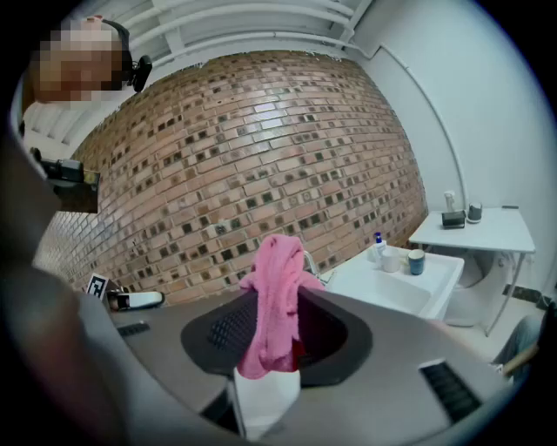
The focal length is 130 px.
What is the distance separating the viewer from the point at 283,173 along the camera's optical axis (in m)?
0.61

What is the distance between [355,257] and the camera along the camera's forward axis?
694mm

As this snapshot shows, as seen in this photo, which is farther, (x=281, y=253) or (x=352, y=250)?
(x=352, y=250)

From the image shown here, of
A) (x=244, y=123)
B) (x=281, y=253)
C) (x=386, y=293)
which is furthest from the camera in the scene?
(x=244, y=123)

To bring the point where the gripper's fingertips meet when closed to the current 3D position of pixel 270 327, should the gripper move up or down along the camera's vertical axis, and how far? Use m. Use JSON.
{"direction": "down", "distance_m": 0.040}

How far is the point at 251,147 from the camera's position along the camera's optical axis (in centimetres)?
58.6

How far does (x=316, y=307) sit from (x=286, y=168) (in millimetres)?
628

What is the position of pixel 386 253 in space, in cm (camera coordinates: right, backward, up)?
(53.8, -53.6, -15.9)

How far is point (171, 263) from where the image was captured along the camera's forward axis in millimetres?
522

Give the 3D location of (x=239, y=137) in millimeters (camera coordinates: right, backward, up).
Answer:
(-195, -577, 420)

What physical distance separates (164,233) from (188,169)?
33.3 cm

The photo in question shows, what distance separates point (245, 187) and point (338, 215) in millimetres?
497

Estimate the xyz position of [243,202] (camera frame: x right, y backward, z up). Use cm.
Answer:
(-16.2, -58.2, 8.5)

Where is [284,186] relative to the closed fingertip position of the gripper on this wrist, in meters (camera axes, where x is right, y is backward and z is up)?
(0.033, -0.509, 0.218)

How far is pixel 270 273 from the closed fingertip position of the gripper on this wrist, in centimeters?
1.2

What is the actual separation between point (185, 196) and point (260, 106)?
62.4 cm

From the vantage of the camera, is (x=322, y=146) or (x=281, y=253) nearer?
(x=281, y=253)

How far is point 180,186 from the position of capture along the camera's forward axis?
20.75 inches

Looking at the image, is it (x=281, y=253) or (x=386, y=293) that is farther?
(x=386, y=293)

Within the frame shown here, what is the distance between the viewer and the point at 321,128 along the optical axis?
2.147 ft

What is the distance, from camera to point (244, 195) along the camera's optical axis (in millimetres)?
584

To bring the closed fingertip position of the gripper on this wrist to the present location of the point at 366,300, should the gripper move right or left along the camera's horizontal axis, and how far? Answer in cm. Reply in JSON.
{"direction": "right", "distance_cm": 39.7}

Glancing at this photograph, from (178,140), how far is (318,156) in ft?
2.45

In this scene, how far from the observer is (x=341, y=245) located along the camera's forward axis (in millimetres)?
681

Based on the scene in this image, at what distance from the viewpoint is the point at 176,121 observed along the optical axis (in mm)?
507

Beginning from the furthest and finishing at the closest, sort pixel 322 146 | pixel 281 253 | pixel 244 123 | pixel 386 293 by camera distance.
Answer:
pixel 322 146
pixel 244 123
pixel 386 293
pixel 281 253

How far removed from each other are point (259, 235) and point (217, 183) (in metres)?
0.31
